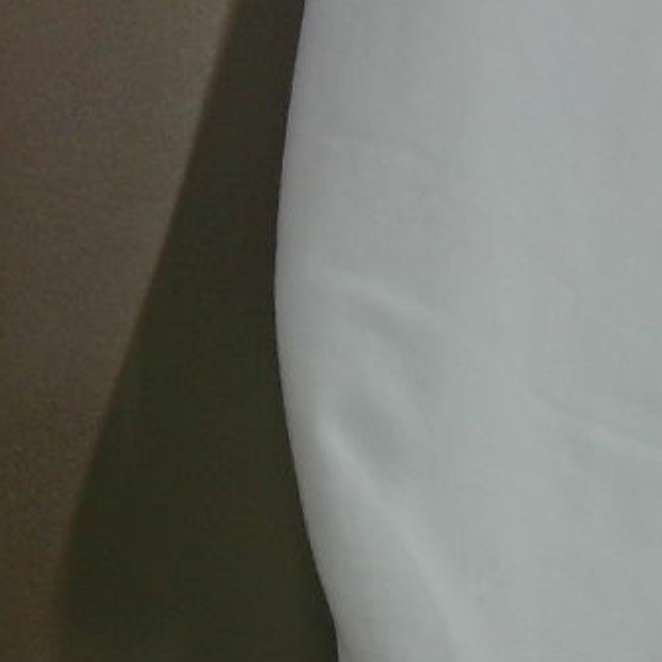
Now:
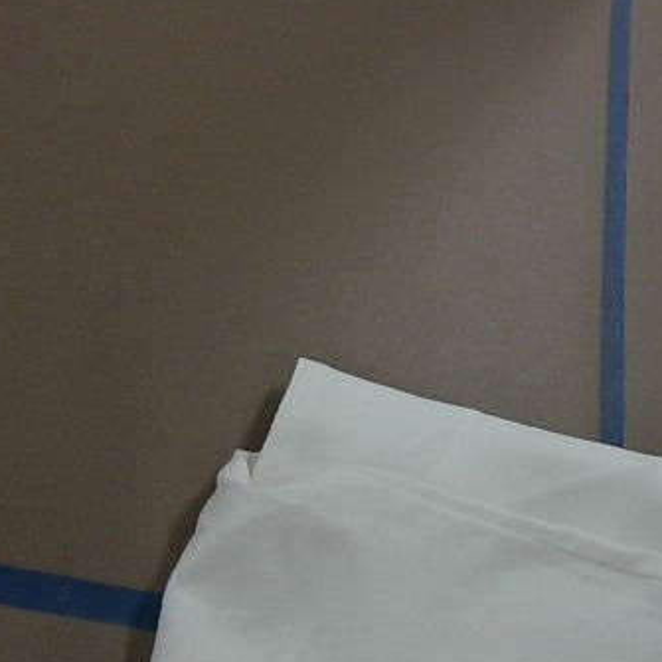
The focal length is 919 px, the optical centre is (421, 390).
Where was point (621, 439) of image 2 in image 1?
out of view
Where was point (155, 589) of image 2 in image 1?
out of view
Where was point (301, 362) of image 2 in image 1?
out of view
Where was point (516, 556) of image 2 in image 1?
out of view
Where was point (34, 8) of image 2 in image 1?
out of view
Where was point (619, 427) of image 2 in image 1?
out of view
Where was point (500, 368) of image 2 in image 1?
out of view
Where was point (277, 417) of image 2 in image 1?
out of view
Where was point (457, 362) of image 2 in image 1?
out of view
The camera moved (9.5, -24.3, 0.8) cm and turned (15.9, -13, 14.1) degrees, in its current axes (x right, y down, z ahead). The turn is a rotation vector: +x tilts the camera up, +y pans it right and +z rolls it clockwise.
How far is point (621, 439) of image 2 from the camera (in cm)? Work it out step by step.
Match in image 1: out of view, so can't triangulate
Depth by eye ≈ 32.6 cm
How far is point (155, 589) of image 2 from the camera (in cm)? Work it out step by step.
Match in image 1: out of view, so can't triangulate
Depth by eye ≈ 25.3 cm
